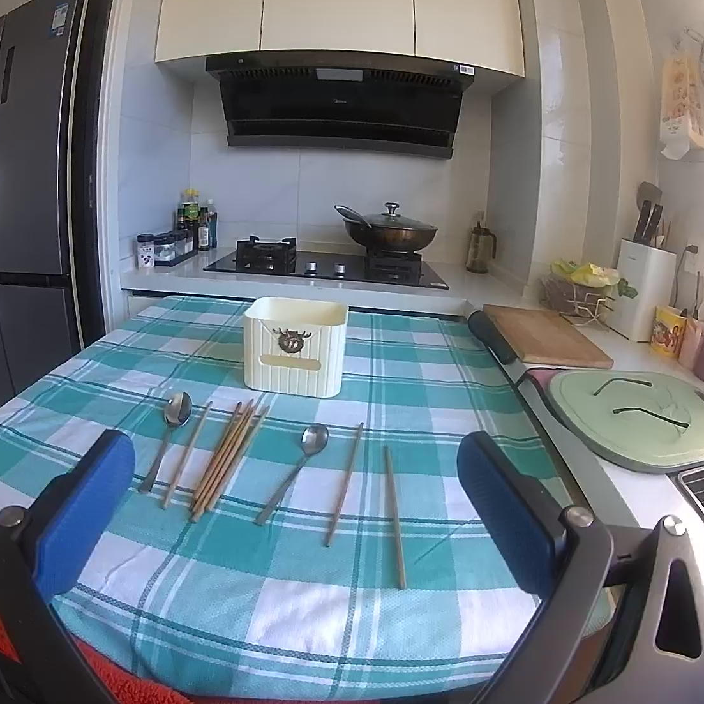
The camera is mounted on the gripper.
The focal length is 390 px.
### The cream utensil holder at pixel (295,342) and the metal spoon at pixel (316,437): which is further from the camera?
The cream utensil holder.

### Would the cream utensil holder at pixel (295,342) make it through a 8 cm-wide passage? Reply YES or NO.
NO.

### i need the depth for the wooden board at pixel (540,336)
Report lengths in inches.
Estimated at 27.0 in.

